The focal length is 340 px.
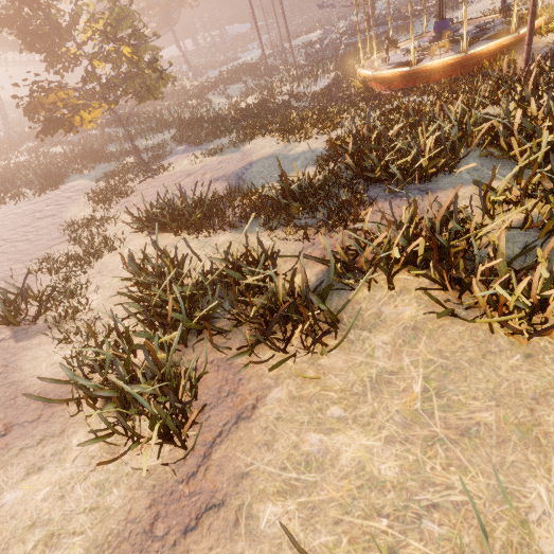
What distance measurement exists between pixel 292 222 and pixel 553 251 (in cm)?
446

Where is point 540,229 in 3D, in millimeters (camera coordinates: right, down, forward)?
(4142, -754, 5669)

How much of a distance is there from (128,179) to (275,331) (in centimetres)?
1320

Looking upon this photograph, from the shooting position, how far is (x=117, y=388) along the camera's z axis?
15.3 feet

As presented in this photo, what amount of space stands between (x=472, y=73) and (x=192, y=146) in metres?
12.8

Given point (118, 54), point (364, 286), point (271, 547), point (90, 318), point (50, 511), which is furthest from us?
point (118, 54)

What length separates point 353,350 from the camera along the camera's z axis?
4883 millimetres

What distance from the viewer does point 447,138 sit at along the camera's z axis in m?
8.79

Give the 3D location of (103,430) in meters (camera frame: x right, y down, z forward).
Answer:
(-2.42, 2.13, 4.53)

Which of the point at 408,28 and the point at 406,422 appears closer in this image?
the point at 406,422

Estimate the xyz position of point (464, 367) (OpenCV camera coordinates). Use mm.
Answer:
(2247, 1088, 4262)

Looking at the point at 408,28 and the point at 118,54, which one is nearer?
the point at 118,54

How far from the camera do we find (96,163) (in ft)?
57.3

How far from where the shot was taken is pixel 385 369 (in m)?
4.52

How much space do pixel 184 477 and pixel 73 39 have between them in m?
14.6

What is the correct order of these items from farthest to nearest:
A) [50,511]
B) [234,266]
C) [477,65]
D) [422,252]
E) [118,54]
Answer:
[477,65], [118,54], [234,266], [422,252], [50,511]

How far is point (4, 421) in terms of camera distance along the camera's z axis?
5025 millimetres

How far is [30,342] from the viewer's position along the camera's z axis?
6.69m

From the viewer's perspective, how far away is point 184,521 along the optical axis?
3567 millimetres

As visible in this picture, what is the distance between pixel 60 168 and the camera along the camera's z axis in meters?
17.0

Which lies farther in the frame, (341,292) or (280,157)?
(280,157)

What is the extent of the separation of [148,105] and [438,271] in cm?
3777

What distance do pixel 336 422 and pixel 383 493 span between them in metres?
0.87
